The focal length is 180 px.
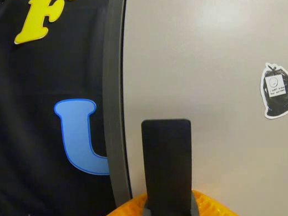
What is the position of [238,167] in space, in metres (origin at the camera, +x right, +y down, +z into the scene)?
(0.080, 0.059, 0.134)

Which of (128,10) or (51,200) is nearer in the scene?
(128,10)

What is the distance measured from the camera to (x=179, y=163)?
0.10 m

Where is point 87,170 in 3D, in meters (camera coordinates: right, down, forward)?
(-0.206, 0.245, 0.587)

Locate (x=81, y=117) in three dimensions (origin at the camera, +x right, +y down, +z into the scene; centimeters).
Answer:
(-21.5, 3.3, 60.2)

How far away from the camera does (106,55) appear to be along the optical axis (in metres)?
0.14

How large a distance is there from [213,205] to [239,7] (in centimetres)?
19.6

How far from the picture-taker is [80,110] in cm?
60.4

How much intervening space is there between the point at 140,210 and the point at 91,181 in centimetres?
56.6

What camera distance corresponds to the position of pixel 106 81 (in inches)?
5.69

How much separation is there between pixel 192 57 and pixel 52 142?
63.1 centimetres

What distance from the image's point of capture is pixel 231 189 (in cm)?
13.5

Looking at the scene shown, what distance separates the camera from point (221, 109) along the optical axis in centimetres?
13.4

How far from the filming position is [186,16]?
13.7cm

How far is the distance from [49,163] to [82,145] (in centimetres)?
17.2

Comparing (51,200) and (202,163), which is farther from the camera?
(51,200)

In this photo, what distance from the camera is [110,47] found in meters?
0.14

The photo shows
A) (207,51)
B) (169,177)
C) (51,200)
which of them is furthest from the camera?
(51,200)

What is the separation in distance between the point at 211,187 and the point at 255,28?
0.559 ft

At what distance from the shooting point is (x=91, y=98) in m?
0.61

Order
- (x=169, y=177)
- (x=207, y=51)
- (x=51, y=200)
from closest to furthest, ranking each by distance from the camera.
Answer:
(x=169, y=177)
(x=207, y=51)
(x=51, y=200)

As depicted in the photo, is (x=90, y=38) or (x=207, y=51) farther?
(x=90, y=38)

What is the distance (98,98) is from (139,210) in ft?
1.77
